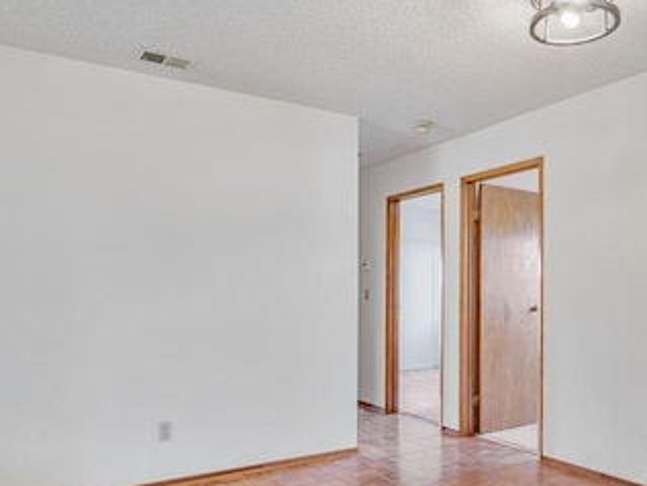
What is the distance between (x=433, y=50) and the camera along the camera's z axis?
2.95 meters

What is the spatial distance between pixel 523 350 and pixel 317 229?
6.90ft

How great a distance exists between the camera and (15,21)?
290cm

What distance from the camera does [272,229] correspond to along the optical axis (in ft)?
12.3

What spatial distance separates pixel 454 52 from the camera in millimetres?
2957

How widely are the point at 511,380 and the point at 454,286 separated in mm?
955

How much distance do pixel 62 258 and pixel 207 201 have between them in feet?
2.82

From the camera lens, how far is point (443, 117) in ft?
13.1

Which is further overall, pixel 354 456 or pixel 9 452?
pixel 354 456

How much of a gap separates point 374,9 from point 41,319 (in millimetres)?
2307

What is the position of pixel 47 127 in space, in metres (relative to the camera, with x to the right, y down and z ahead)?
(-1.43, -0.59, 3.22)

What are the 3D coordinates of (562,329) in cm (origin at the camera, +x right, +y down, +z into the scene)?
(159, 58, 343)

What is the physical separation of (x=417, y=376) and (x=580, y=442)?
4348 millimetres

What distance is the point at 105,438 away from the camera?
3147mm

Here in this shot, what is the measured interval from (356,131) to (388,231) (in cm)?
145

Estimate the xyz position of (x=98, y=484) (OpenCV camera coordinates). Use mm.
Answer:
(-1223, 1356, 3106)

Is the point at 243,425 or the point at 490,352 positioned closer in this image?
the point at 243,425

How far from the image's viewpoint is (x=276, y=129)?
12.5 ft

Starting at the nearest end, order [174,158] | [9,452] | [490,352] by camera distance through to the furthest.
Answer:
[9,452], [174,158], [490,352]

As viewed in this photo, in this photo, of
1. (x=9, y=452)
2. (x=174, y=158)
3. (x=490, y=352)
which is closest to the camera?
(x=9, y=452)

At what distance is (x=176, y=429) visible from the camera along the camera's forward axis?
332 centimetres

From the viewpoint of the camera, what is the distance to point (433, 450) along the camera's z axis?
384cm

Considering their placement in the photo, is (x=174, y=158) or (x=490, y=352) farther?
(x=490, y=352)
